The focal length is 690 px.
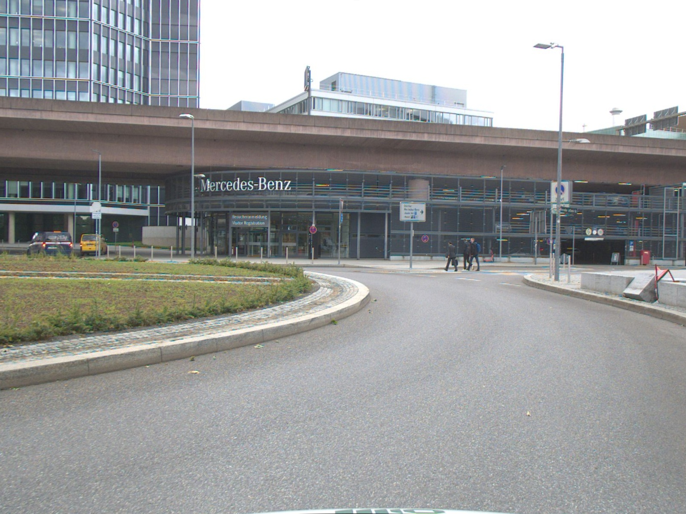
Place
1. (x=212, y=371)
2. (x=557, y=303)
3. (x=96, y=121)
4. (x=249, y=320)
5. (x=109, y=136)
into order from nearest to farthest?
(x=212, y=371), (x=249, y=320), (x=557, y=303), (x=96, y=121), (x=109, y=136)

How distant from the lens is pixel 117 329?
934cm

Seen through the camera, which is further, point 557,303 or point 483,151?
point 483,151

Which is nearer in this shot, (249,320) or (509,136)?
(249,320)

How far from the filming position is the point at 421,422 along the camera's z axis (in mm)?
5922

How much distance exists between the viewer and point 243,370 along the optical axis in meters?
7.92

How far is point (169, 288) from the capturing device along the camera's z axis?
15.1 m

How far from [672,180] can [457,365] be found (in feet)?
238

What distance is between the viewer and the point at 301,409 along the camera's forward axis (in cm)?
628

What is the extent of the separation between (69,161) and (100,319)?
55.5 metres

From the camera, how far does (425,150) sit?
216 feet

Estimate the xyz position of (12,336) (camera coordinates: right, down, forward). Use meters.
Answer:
(-3.83, 0.88, 8.09)

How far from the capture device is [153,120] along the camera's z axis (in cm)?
5672

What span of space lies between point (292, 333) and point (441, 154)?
5781cm

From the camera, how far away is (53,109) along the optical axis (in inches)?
2173

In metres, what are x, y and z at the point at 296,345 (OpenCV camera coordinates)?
(-0.67, 1.21, 9.93)

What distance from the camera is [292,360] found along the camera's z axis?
8.62m

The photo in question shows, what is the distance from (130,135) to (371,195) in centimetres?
2438

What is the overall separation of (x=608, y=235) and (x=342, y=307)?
57.4 m

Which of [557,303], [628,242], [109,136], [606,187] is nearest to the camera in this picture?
[557,303]

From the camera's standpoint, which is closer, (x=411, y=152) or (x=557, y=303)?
(x=557, y=303)

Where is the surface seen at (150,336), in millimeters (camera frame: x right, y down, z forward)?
(-2564, 1010, 9282)

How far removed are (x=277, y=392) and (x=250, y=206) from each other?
53409 millimetres
